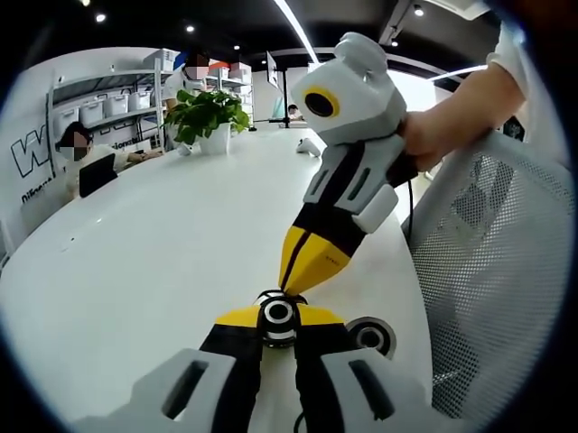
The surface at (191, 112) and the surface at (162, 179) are 0.316 m apart.
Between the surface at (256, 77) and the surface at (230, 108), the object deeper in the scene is the surface at (256, 77).
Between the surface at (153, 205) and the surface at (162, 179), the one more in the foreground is the surface at (153, 205).
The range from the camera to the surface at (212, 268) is 0.186 m.
